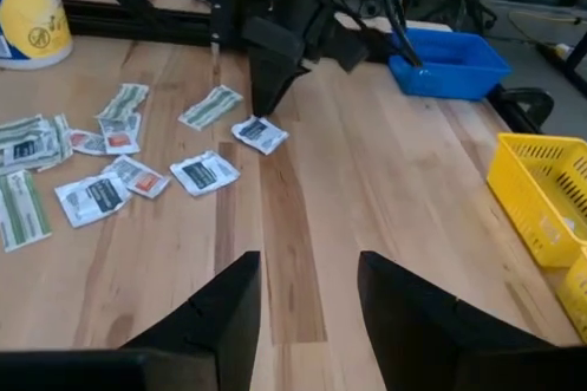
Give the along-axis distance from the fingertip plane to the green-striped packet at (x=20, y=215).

~8.0 in

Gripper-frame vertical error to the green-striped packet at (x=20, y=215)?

down: 2.8 in

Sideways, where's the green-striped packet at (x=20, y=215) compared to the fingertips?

left: 9.2 in

